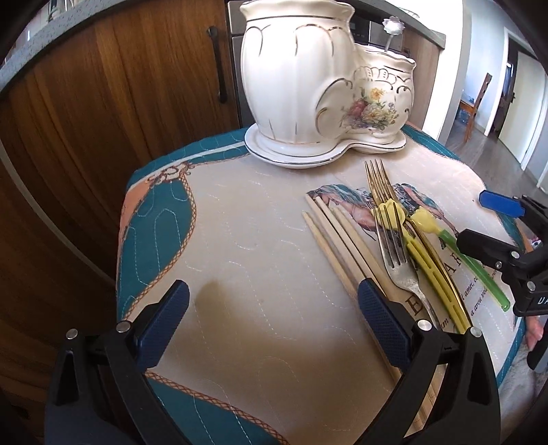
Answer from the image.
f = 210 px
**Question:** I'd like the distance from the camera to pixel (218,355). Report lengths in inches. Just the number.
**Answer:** 3.8

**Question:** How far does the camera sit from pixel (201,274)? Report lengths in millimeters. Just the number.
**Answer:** 129

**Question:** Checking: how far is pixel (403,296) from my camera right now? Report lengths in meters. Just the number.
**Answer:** 0.112

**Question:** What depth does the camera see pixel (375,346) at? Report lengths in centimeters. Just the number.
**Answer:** 9.5

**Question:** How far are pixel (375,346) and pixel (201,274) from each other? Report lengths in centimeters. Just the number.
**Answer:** 11.7

